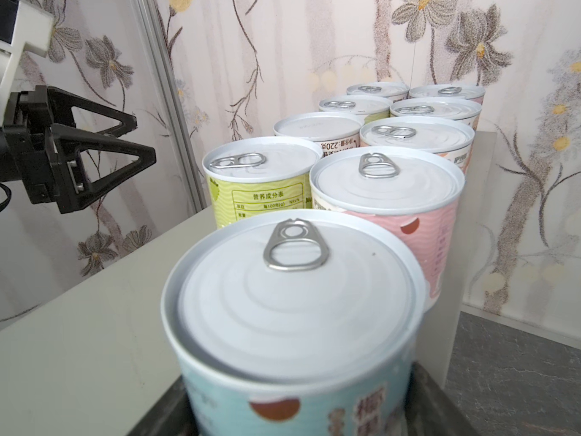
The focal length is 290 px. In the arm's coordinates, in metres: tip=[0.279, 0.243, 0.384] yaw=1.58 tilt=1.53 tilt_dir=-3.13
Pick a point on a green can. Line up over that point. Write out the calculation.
Green can: at (242, 196)
Spot straight below the gripper: (299, 382)
Error right in the picture ≈ -0.029 m
Error up in the picture ≈ 0.083 m
Picture right, in the arm's axes = (cos(yaw), sin(yaw)) = (cos(1.58), sin(1.58)) = (-0.009, 1.000)
Picture up, in the arm's axes = (-sin(yaw), cos(yaw)) = (-1.000, -0.009)
Move = error right × picture right + error up × picture up = -0.029 × (-0.009, 1.000) + 0.083 × (-1.000, -0.009) = (-0.083, -0.030) m
Goal = tip + move = (0.279, 0.243) + (-0.083, -0.030) = (0.196, 0.213) m
Length of the move = √((-0.083)² + (-0.030)²) = 0.088 m
Lined up before moving (within 0.02 m)? 0.088 ≥ 0.02, so no
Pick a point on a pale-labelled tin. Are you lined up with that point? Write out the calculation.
Pale-labelled tin: at (338, 129)
Spot straight below the gripper: (299, 382)
Error right in the picture ≈ 0.034 m
Error up in the picture ≈ 0.170 m
Picture right, in the arm's axes = (cos(yaw), sin(yaw)) = (cos(1.58), sin(1.58)) = (-0.009, 1.000)
Picture up, in the arm's axes = (-sin(yaw), cos(yaw)) = (-1.000, -0.009)
Move = error right × picture right + error up × picture up = 0.034 × (-0.009, 1.000) + 0.170 × (-1.000, -0.009) = (-0.170, 0.032) m
Goal = tip + move = (0.279, 0.243) + (-0.170, 0.032) = (0.109, 0.275) m
Length of the move = √((-0.170)² + 0.032²) = 0.173 m
Lined up (within 0.02 m)? 0.173 ≥ 0.02, so no
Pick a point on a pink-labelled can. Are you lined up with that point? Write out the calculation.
Pink-labelled can: at (442, 137)
Spot straight below the gripper: (299, 382)
Error right in the picture ≈ 0.099 m
Error up in the picture ≈ 0.135 m
Picture right, in the arm's axes = (cos(yaw), sin(yaw)) = (cos(1.58), sin(1.58)) = (-0.009, 1.000)
Picture up, in the arm's axes = (-sin(yaw), cos(yaw)) = (-1.000, -0.009)
Move = error right × picture right + error up × picture up = 0.099 × (-0.009, 1.000) + 0.135 × (-1.000, -0.009) = (-0.136, 0.098) m
Goal = tip + move = (0.279, 0.243) + (-0.136, 0.098) = (0.143, 0.341) m
Length of the move = √((-0.136)² + 0.098²) = 0.168 m
Lined up (within 0.02 m)? 0.168 ≥ 0.02, so no
